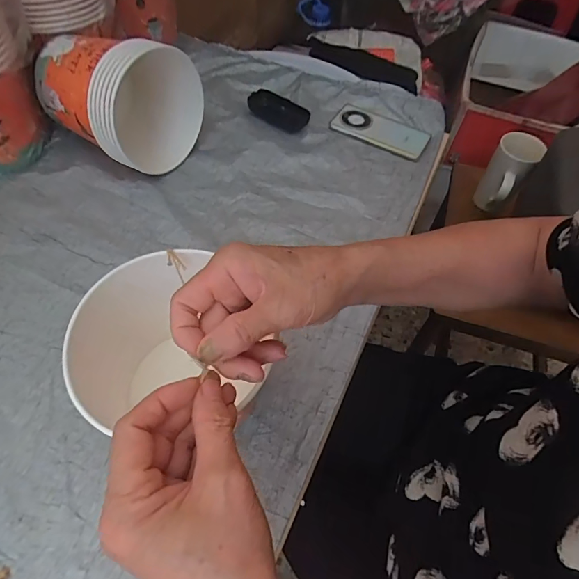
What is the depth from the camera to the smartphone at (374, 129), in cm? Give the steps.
Edge pixels: (336, 114), (424, 149)
True span across the view ≈ 16.3 cm
Apparent span = √((424 - 336)² + (149 - 114)²) = 95 px
Focal length ≈ 400 px
Depth = focal length · true span / apparent span = 400 · 16.3 / 95 = 68.6 cm
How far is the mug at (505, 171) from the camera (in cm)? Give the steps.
Edge pixels: (537, 137), (476, 206)
True span across the view ≈ 18.4 cm
Apparent span = √((537 - 476)² + (206 - 137)²) = 92 px
Depth = focal length · true span / apparent span = 400 · 18.4 / 92 = 80.0 cm
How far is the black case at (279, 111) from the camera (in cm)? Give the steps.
Edge pixels: (248, 96), (306, 125)
True span across the view ≈ 11.1 cm
Apparent span = √((306 - 248)² + (125 - 96)²) = 65 px
Depth = focal length · true span / apparent span = 400 · 11.1 / 65 = 68.3 cm
